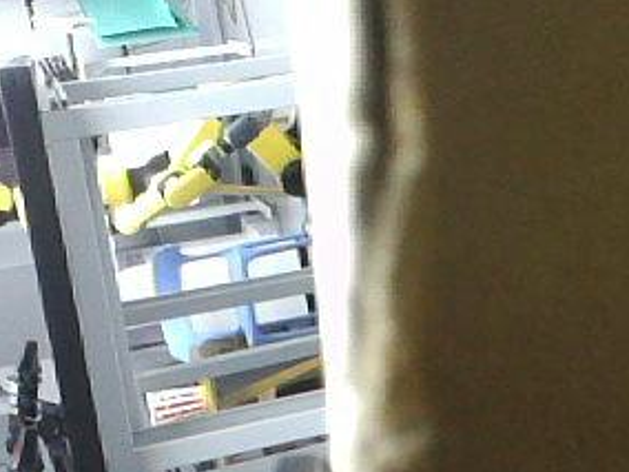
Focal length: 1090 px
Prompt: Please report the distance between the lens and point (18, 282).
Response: Roughly 4.558 m from the viewpoint.

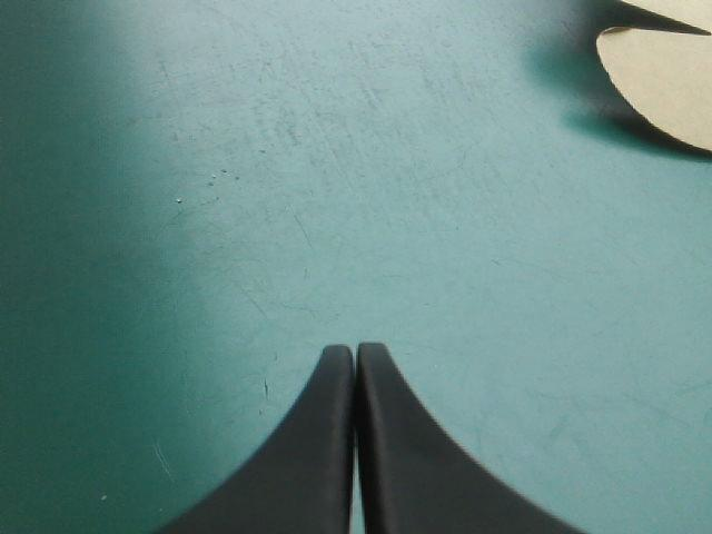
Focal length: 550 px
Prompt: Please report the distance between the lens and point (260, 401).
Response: Roughly 0.266 m from the viewpoint.

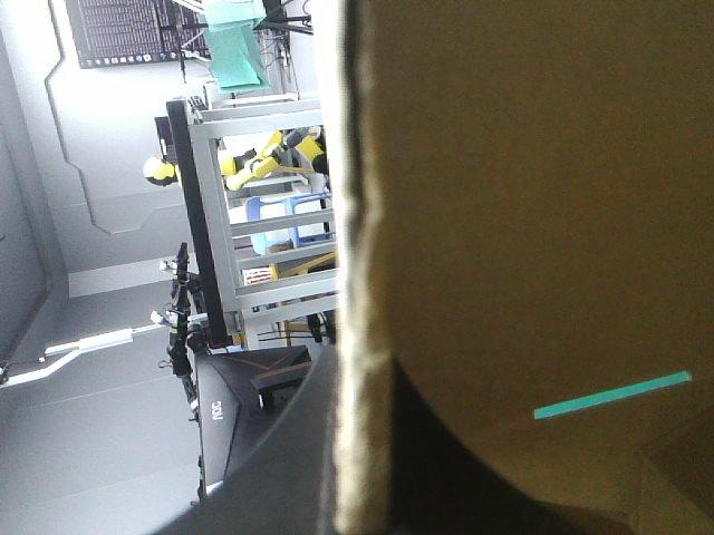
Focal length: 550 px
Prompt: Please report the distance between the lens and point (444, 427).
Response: Roughly 0.084 m from the viewpoint.

